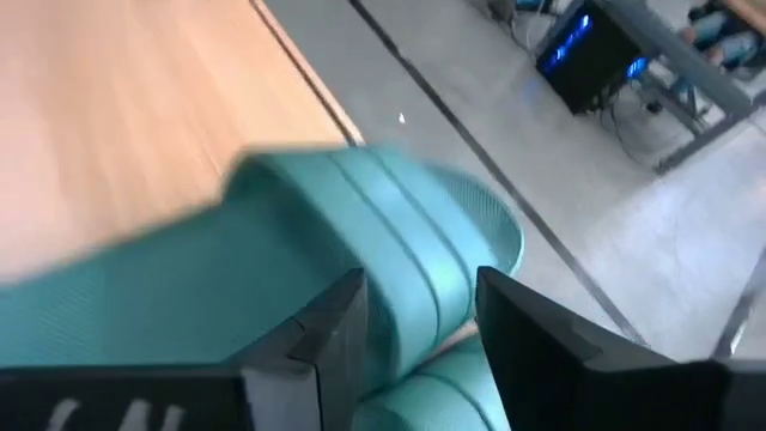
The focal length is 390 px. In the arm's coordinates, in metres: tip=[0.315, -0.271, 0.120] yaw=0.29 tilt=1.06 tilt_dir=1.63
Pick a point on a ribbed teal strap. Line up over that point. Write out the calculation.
Ribbed teal strap: pixel (391, 242)
Going straight down, the gripper lands at: (407, 304)
Offset right in the picture ≈ -0.007 m
Offset up in the picture ≈ 0.020 m
Picture right, in the arm's axes = (cos(yaw), sin(yaw)) = (cos(0.29), sin(0.29)) = (0.958, 0.286)
Picture up, in the arm's axes = (-sin(yaw), cos(yaw)) = (-0.286, 0.958)
Move = offset right × picture right + offset up × picture up = -0.007 × (0.958, 0.286) + 0.020 × (-0.286, 0.958) = (-0.012, 0.017) m
Goal = tip + move = (0.315, -0.271) + (-0.012, 0.017) = (0.303, -0.254) m
Length of the move = √((-0.012)² + 0.017²) = 0.021 m
Lined up to begin with (within 0.02 m)? 0.021 ≥ 0.02, so no
